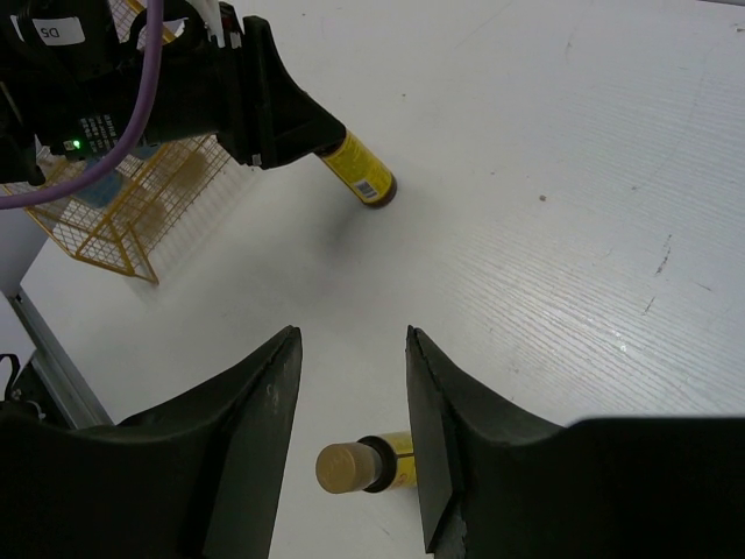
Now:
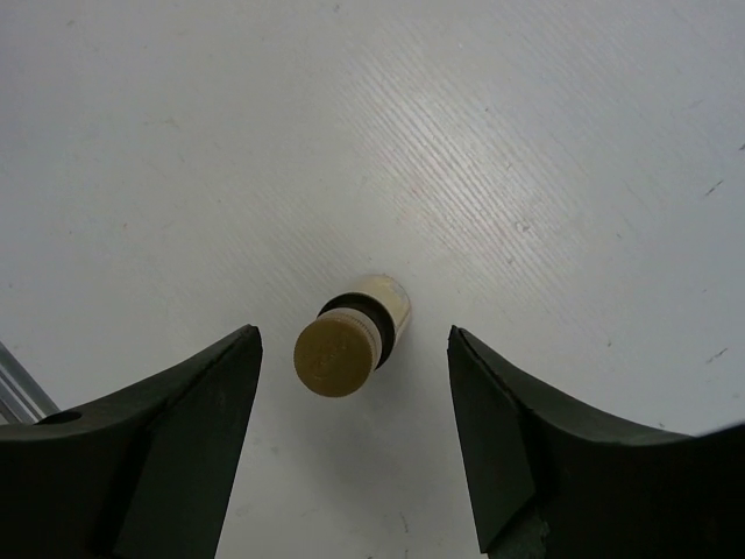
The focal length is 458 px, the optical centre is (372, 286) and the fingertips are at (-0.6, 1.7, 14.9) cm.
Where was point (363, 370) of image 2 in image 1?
[348, 479]
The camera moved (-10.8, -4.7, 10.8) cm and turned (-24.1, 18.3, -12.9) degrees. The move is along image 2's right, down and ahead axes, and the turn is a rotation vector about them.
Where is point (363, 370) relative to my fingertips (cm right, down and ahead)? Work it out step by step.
Same point in image 1: (348, 479)
Lens distortion: small
Without the rotation = (348, 479) rotated by (24.1, -18.3, 12.9) degrees = (179, 256)
Parallax in x = 179 - 363 = -184 px
Pixels from centre = 179 - 372 = -193 px
Depth = (focal length * move right - pixels from centre * move ahead) / parallax = (458 * (-10.8) - (-193) * 10.8) / (-184) = (-4946.4 - (-2084.4)) / (-184) = -2862 / (-184) = 15.6 cm
Right of the camera = (x - centre x) * depth / focal length = (363 - 372) * 15.6 / 458 = -0.3 cm
Down from the camera = (y - centre y) * depth / focal length = (370 - 286) * 15.6 / 458 = 2.9 cm
Offset = (right, down, depth) - fingertips = (-0.3, 2.9, 15.6) - (-0.6, 1.7, 14.9) = (0.3, 1.2, 0.7) cm
Between the fingers? maybe
